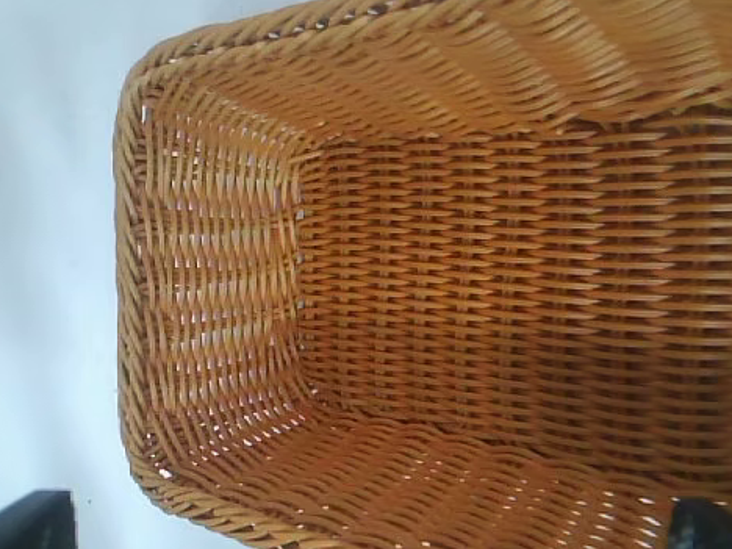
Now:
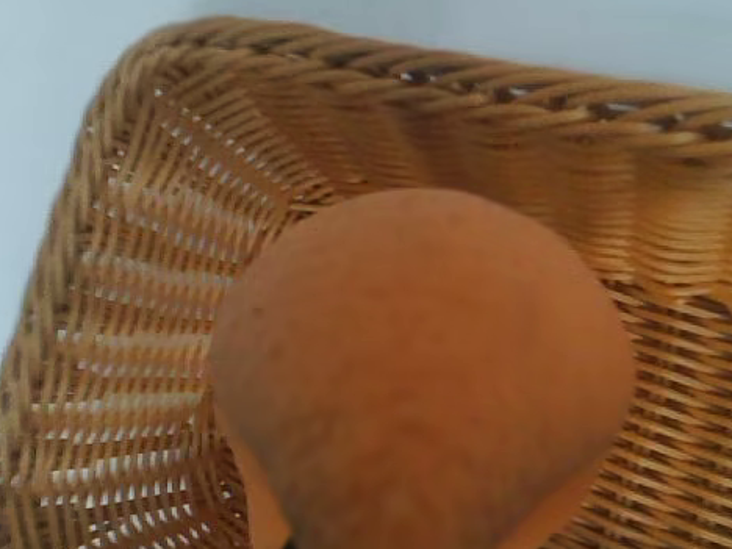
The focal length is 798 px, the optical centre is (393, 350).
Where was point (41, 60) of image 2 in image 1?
hidden
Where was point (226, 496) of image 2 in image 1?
[313, 392]
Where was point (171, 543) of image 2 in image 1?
[276, 430]
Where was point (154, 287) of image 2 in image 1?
[205, 250]
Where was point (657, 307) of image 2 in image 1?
[549, 142]
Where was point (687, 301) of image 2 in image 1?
[564, 128]
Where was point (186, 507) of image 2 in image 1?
[285, 405]
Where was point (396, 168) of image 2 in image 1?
[324, 105]
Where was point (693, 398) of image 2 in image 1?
[591, 206]
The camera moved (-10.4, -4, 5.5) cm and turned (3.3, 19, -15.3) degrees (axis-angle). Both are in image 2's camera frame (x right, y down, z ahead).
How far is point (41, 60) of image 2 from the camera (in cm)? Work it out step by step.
Same point in image 1: hidden, so can't triangulate
Depth by eye ≈ 35.9 cm
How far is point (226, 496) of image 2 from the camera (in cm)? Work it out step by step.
Same point in image 1: (313, 392)
Lens distortion: small
Without the rotation = (313, 392) rotated by (-3.3, -19, 15.3) degrees = (12, 382)
Disparity in x = 12 − 226 = -214 px
Pixels from centre = 12 − 393 = -381 px
Depth = (focal length × move right − pixels from centre × move ahead) ÷ disparity = (798 × (-10.4) − (-381) × 5.5) ÷ (-214) = (-8299.2 − (-2095.5)) ÷ (-214) = -6203.7 ÷ (-214) = 29.0 cm
